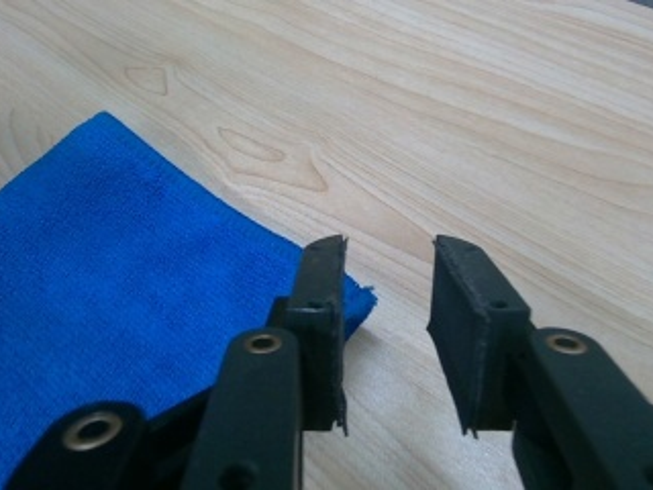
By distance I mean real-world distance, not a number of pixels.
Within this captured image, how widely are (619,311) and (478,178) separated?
0.072 metres

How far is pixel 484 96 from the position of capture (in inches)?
7.93

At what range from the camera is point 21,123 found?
0.218 metres

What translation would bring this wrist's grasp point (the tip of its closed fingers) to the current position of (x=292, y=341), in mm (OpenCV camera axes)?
(-21, 7, -40)

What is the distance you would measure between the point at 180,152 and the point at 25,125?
8.1cm

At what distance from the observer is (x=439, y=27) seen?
227mm

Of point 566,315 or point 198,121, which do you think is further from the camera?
point 198,121

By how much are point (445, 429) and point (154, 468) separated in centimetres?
10.0

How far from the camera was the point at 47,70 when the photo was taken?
23.5 cm

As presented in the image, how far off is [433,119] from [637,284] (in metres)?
0.105

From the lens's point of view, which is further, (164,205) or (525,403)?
(164,205)

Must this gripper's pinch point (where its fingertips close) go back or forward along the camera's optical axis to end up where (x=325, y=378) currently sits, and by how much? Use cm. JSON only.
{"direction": "back", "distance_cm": 3.6}

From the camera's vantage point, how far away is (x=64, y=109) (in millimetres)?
220

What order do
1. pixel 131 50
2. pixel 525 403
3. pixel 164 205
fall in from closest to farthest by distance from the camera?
1. pixel 525 403
2. pixel 164 205
3. pixel 131 50

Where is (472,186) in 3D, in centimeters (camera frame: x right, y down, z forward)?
(6.0, -2.4, 17.9)

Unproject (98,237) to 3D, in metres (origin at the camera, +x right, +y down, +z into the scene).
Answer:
(-0.087, -0.003, 0.174)

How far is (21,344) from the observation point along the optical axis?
0.160m

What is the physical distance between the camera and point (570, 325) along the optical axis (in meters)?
0.148

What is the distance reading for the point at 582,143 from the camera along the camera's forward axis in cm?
18.4

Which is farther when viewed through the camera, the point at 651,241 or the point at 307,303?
the point at 651,241

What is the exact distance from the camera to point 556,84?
0.201m

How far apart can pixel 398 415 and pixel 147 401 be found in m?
0.080

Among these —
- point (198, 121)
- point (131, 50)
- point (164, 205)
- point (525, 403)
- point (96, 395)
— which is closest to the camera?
point (525, 403)

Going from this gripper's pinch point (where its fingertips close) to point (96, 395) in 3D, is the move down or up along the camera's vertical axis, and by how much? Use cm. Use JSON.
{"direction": "down", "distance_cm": 4.0}

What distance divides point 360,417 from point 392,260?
0.057 m

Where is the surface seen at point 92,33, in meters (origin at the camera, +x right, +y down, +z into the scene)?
(-0.127, -0.115, 0.247)

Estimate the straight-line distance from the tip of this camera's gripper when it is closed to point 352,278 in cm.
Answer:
5.0
